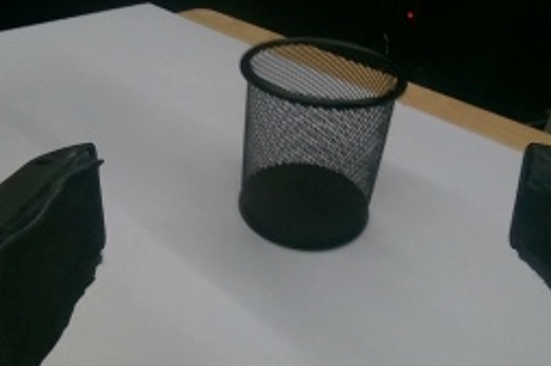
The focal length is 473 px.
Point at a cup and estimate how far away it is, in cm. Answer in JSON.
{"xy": [319, 154], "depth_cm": 24.1}
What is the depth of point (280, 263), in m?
0.262
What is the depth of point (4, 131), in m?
0.355
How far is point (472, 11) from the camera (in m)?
1.724
